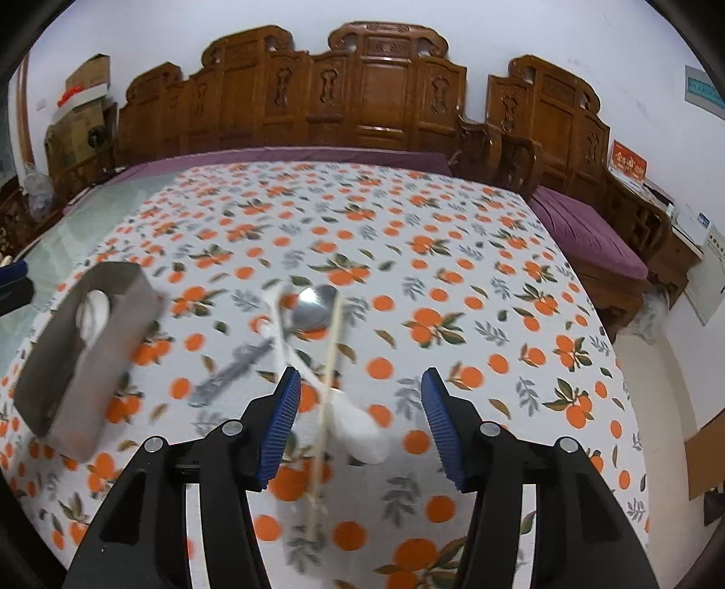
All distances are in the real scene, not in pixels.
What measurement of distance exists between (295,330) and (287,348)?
0.070 ft

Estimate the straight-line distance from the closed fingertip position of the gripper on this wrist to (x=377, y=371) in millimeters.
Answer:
94

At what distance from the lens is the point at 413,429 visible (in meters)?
0.187

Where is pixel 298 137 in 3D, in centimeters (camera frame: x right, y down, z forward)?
(-28.3, -76.3, 108.1)

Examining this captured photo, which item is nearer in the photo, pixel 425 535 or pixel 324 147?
pixel 425 535

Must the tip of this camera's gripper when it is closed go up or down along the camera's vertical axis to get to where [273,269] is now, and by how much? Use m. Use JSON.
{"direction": "up", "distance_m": 0.077}

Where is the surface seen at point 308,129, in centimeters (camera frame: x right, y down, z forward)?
(-23.7, -79.3, 105.7)

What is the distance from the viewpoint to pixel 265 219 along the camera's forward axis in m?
0.383

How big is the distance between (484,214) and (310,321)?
0.371 m

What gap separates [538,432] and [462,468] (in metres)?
0.179

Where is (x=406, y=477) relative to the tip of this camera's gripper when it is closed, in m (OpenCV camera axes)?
(0.029, 0.079, 0.033)

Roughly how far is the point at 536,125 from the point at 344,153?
89.4 centimetres

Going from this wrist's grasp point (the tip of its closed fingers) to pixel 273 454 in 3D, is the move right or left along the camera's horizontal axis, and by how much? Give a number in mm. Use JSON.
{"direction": "left", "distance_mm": 28}

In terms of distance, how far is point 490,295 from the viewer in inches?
11.51

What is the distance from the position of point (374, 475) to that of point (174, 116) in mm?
1806

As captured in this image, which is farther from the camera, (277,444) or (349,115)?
(349,115)

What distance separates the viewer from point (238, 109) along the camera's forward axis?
101.8 cm

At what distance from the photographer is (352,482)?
0.520 feet

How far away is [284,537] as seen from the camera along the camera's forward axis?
0.127 metres

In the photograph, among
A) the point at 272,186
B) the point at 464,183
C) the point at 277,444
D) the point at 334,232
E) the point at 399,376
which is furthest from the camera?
the point at 464,183

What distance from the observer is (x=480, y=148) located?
2.154 feet

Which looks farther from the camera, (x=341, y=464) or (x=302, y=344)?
(x=302, y=344)

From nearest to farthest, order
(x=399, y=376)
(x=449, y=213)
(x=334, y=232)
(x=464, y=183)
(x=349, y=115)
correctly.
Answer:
1. (x=399, y=376)
2. (x=334, y=232)
3. (x=449, y=213)
4. (x=464, y=183)
5. (x=349, y=115)

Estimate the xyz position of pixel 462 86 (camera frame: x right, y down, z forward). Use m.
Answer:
(0.437, -0.944, 0.863)

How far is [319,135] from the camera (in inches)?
42.10

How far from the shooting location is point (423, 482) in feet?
0.521

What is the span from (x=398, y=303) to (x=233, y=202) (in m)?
0.347
